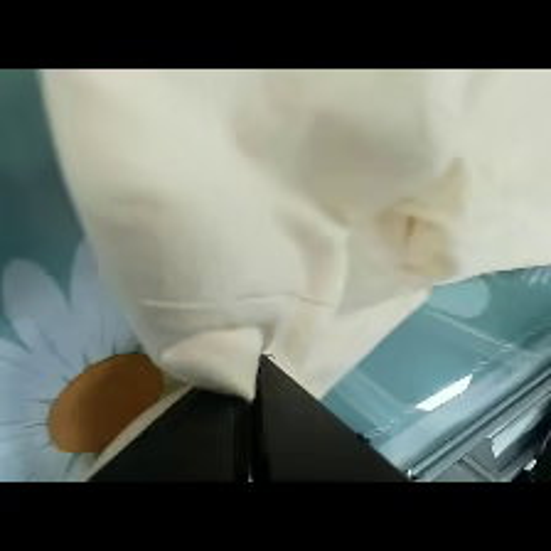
Question: Find which of pixel (532, 421) and pixel (82, 257) lies farther from the camera.
Answer: pixel (532, 421)

Question: distance from pixel (463, 463) to pixel (507, 397) in millimetres?
Answer: 87

Question: Say the depth of pixel (463, 463). I need it in millimetres.
Answer: 425

Question: Which one is farther, camera-wise: pixel (99, 424) or pixel (28, 222)?
Answer: pixel (99, 424)

